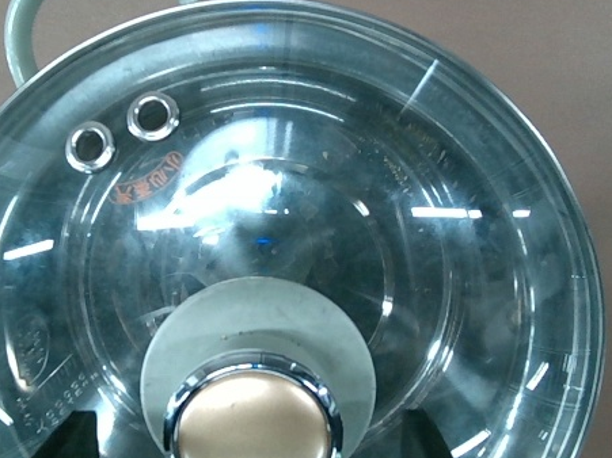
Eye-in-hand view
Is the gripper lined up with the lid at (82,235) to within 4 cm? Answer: No.
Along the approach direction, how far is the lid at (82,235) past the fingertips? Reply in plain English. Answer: Along where the gripper points, the separation between its tips and the lid at (82,235) is 3.5 cm.
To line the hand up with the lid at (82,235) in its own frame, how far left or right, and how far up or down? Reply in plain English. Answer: To center the lid at (82,235) on the tool axis, the gripper moves 6.4 cm left and 5.5 cm up.
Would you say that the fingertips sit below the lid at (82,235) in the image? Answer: Yes.
